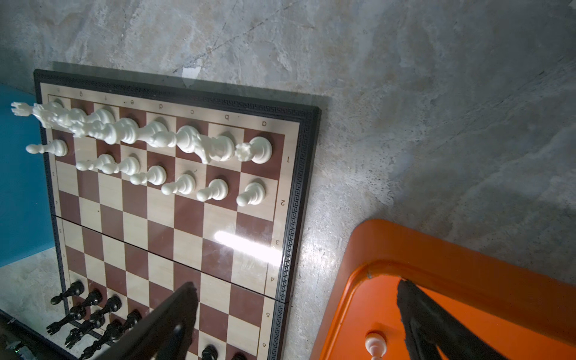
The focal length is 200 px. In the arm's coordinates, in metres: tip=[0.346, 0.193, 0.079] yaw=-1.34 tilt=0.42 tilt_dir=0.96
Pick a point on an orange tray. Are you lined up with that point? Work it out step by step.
Orange tray: pixel (436, 249)
Where the gripper would land: (319, 229)
Gap right in the picture ~ 0.075 m
Gap up in the picture ~ 0.005 m, after correcting for the viewing angle (in raw pixels, the point is below the landing spot)
Picture right, in the arm's axes = (cos(yaw), sin(yaw)) = (cos(-1.34), sin(-1.34)) = (0.229, -0.973)
Picture up, in the arm's axes = (-sin(yaw), cos(yaw)) = (0.973, 0.229)
Move = gap right * picture right + gap up * picture up = 0.075 * (0.229, -0.973) + 0.005 * (0.973, 0.229) = (0.022, -0.072) m
New position = tip + move = (0.346, 0.193) + (0.022, -0.072) = (0.368, 0.121) m
Length of the move = sqrt(0.022**2 + (-0.072)**2) = 0.075 m
Lined up (within 0.02 m)? 0.075 >= 0.02, so no
